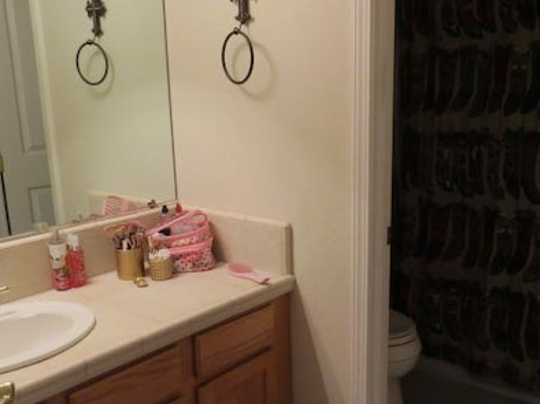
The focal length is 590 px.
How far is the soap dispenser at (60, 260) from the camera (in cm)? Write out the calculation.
Edge pixels: (55, 229), (61, 290)
Real span ~ 19.1 cm
Span in the image = sqrt((61 - 55)**2 + (290 - 229)**2) = 61 px
Depth = focal length * real span / span in the image = 590 * 19.1 / 61 = 184.7 cm
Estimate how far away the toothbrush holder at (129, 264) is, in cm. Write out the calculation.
Edge pixels: (130, 248), (130, 281)
Real span ~ 10.9 cm
Span in the image = 281 - 248 = 33 px
Depth = focal length * real span / span in the image = 590 * 10.9 / 33 = 194.9 cm
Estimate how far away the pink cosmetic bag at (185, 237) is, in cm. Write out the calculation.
Edge pixels: (147, 241), (214, 241)
Real span ~ 22.9 cm
Span in the image = 214 - 147 = 67 px
Depth = focal length * real span / span in the image = 590 * 22.9 / 67 = 201.7 cm
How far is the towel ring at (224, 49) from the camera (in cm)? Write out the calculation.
Edge pixels: (237, 26), (237, 86)
Real span ~ 19.2 cm
Span in the image = 86 - 26 = 60 px
Depth = focal length * real span / span in the image = 590 * 19.2 / 60 = 188.8 cm
